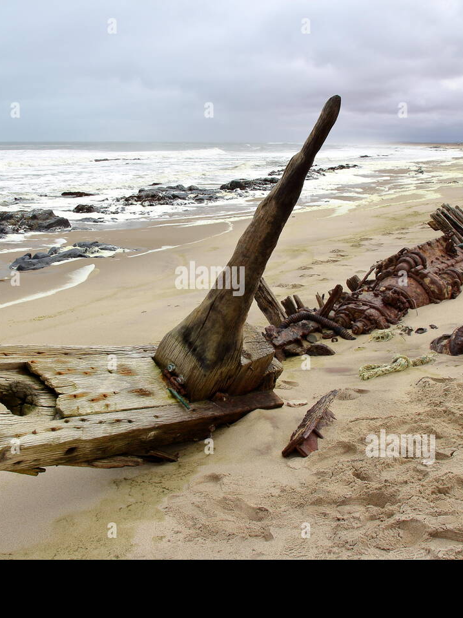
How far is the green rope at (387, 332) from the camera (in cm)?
550.4
